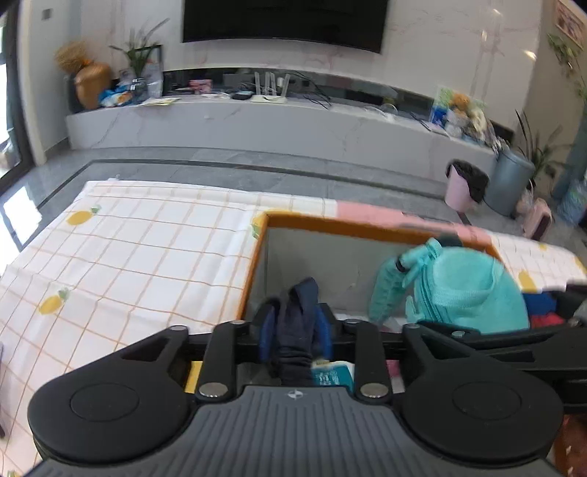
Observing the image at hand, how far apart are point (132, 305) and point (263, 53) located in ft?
5.336

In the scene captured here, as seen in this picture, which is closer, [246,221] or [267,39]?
[246,221]

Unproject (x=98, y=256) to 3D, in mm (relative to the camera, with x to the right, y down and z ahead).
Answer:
(-259, 15, 294)

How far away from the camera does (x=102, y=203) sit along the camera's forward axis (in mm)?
380

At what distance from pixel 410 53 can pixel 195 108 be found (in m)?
1.314

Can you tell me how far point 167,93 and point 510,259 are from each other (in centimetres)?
199.3

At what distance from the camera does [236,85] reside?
147.6 centimetres

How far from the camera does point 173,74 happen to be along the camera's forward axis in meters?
1.440

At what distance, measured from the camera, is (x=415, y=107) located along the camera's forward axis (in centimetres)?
147.4

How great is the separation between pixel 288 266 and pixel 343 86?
1.589 meters

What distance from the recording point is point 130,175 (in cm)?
125.5

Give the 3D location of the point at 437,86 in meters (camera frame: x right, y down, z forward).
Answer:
(0.893, -0.993, 1.340)

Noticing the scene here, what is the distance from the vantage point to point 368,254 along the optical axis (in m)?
0.228

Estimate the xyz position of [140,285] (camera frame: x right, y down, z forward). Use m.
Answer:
(-0.174, 0.046, 0.271)

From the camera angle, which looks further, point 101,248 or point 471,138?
point 471,138

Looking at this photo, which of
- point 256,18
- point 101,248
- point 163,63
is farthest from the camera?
point 163,63

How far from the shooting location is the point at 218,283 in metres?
0.288

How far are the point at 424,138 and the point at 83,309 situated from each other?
163.2 centimetres

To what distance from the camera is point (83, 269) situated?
0.275 meters

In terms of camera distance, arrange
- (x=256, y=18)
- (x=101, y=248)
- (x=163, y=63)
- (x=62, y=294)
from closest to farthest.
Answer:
(x=62, y=294), (x=101, y=248), (x=256, y=18), (x=163, y=63)

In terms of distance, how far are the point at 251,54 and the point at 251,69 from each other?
0.314 feet

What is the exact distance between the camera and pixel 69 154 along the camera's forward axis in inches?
57.62

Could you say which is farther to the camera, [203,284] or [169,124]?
[169,124]
